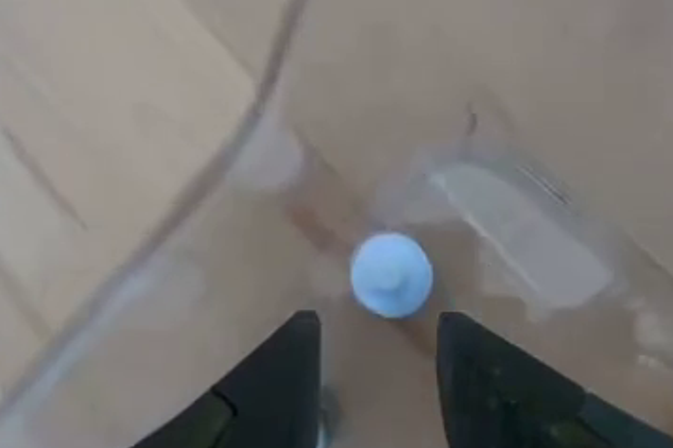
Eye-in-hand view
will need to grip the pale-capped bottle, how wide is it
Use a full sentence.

A grasp on the pale-capped bottle requires a jaw opening of about 0.9 inches.

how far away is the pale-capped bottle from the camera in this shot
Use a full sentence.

The pale-capped bottle appears at a camera distance of 6.4 inches.

